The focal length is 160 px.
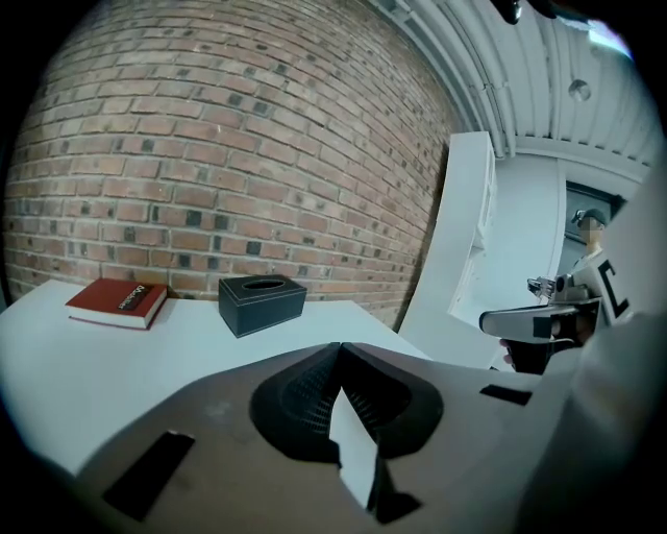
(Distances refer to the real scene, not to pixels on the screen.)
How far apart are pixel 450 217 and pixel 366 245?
583 millimetres

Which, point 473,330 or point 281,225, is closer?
point 281,225

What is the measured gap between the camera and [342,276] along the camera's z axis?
653 millimetres

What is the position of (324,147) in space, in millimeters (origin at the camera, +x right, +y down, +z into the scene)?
(-37, -393, 444)

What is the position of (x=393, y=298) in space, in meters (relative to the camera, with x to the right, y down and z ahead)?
(0.358, 0.199, 0.939)

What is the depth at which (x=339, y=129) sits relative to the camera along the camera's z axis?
44.4cm

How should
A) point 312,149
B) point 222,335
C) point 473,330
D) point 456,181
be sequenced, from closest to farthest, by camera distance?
point 222,335, point 312,149, point 473,330, point 456,181

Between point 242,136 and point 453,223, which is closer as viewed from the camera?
point 242,136

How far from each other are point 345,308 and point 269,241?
1.205 feet

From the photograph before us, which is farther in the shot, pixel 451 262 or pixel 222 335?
pixel 451 262

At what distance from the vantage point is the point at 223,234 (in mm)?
373

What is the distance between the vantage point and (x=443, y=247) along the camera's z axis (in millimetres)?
810

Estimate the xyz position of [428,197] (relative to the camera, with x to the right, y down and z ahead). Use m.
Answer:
(0.577, -0.433, 0.851)

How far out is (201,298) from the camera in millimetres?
377

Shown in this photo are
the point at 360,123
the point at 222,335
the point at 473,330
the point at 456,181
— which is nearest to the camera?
the point at 222,335

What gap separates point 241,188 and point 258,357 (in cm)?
41.5

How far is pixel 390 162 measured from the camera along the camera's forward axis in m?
0.608

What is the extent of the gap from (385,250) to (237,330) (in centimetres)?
68.6

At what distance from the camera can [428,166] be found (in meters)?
0.770

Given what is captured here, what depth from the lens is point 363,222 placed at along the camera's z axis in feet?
2.060

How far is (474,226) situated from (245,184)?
40.69 inches

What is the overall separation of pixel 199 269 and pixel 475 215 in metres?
1.209

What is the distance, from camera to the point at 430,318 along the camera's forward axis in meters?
0.827
